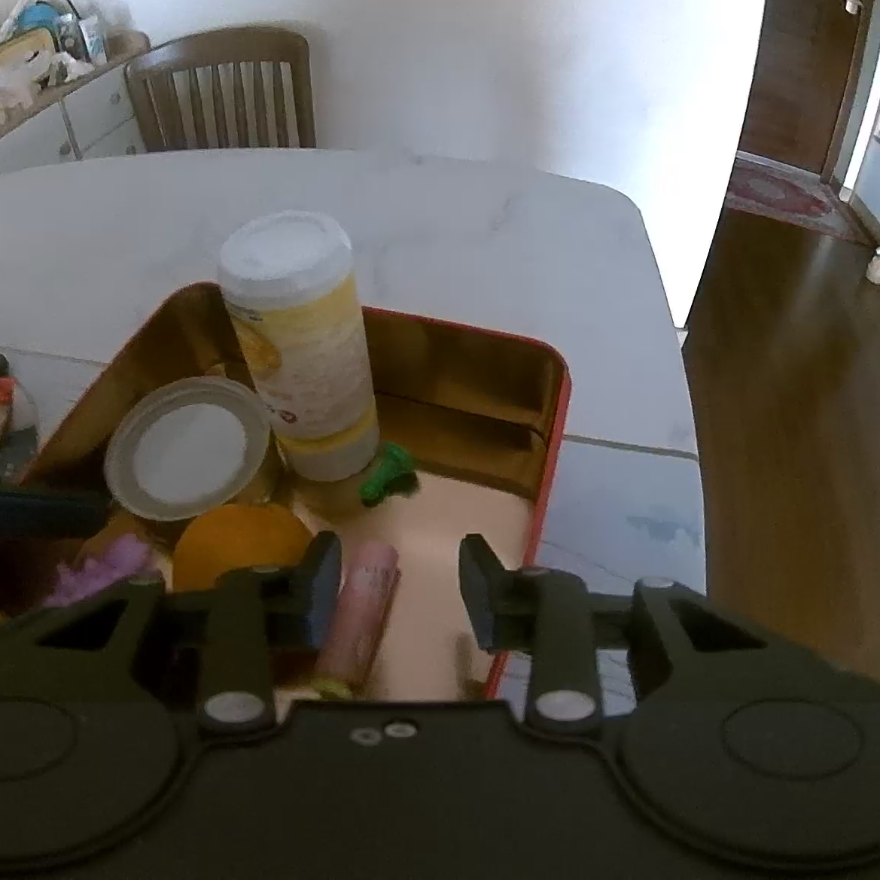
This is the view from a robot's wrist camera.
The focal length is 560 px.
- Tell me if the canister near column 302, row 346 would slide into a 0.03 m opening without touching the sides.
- no
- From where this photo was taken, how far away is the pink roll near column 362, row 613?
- The distance from the camera to the pink roll near column 362, row 613 is 18.9 cm.
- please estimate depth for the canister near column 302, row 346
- The canister near column 302, row 346 appears at a camera distance of 18.0 cm.
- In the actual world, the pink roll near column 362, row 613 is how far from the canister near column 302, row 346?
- The canister near column 302, row 346 lies at a distance from the pink roll near column 362, row 613 of about 9.4 cm.
